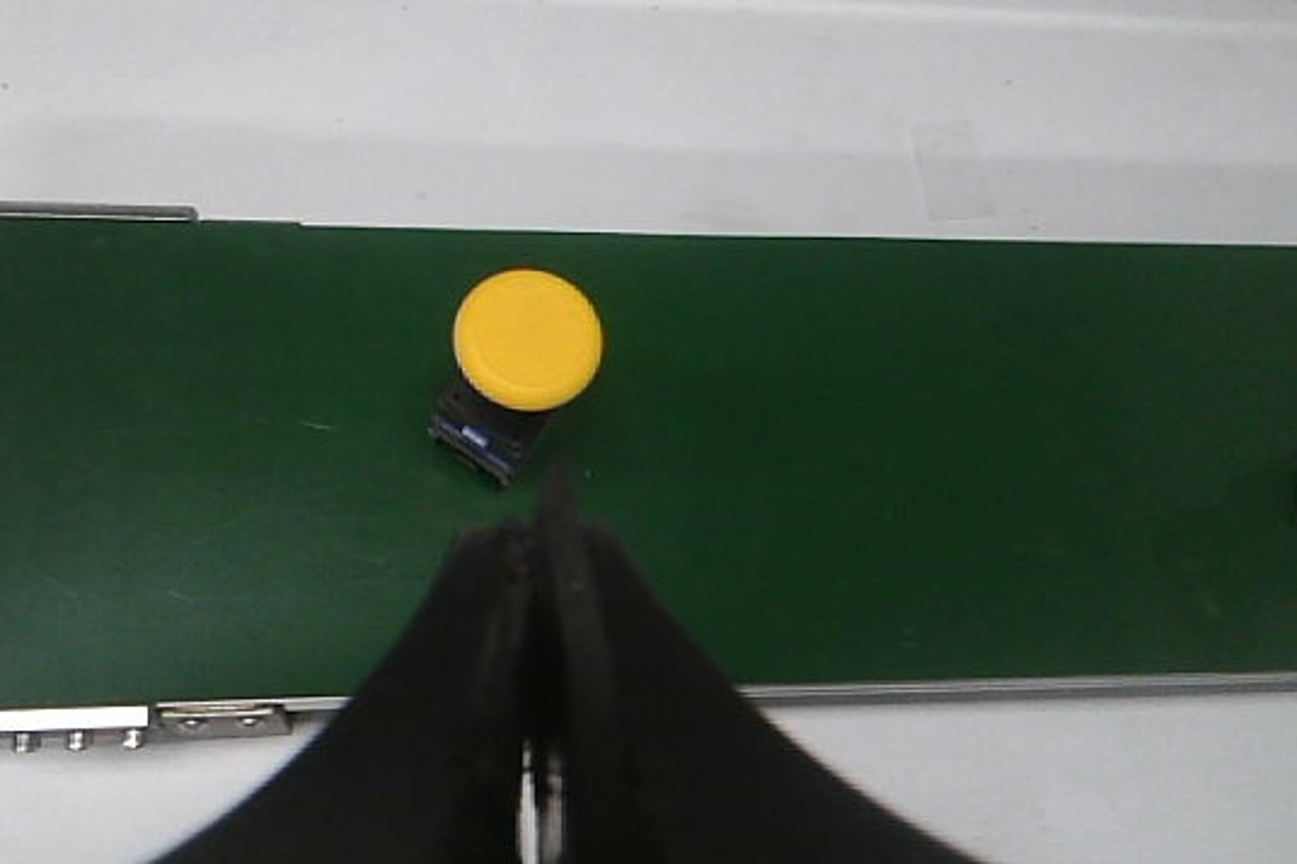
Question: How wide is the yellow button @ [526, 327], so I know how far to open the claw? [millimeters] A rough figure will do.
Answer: About 38 mm across.

